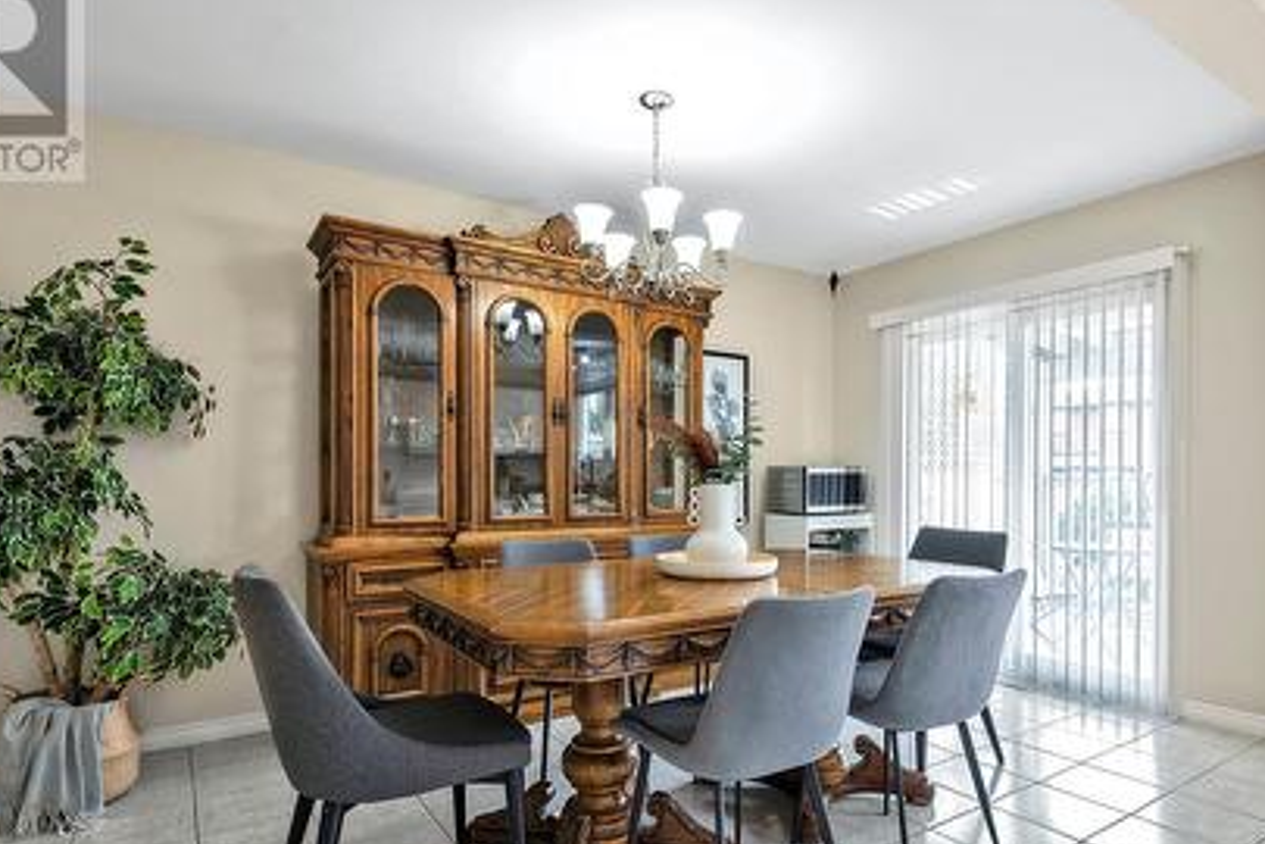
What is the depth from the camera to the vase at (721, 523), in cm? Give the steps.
Edge pixels: (718, 483), (718, 565)
Actual span parallel to the image plane ≈ 26.3 cm
Apparent span = 565 − 483 = 82 px
Focal length ≈ 740 px
Depth = focal length × actual span / apparent span = 740 × 26.3 / 82 = 237.3 cm
